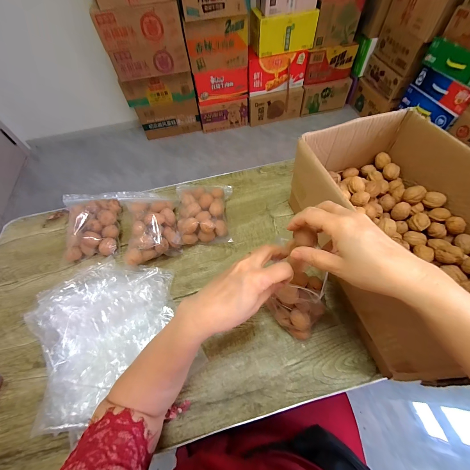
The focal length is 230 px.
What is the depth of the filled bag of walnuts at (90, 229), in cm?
54.4
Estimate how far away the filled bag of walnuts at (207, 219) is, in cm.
54.5
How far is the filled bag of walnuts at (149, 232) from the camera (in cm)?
51.2
